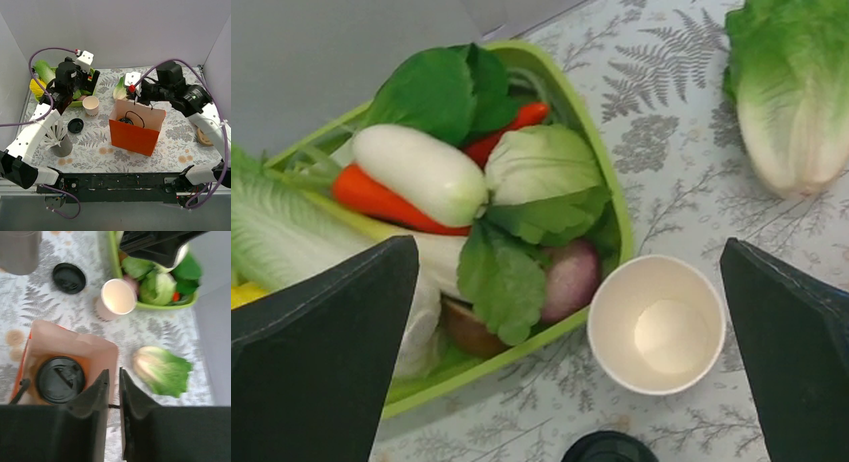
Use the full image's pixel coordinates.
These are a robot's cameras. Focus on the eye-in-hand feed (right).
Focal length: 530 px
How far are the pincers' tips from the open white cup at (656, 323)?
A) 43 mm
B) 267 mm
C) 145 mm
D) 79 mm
B)
